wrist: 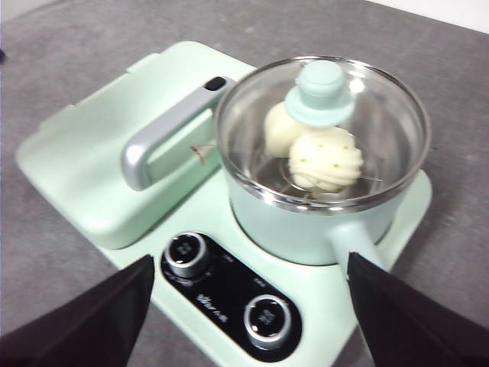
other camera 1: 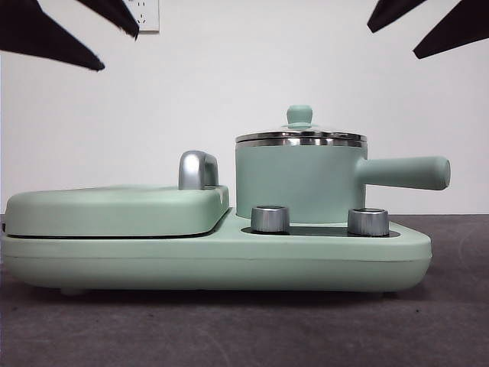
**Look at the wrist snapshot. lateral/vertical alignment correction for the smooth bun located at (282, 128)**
Right by 27 millimeters, up by 8 millimeters

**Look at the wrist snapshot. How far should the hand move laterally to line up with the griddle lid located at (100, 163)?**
Left by 141 millimeters

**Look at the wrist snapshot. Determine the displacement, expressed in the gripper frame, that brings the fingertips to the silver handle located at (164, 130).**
Left by 74 millimeters, up by 7 millimeters, forward by 188 millimeters

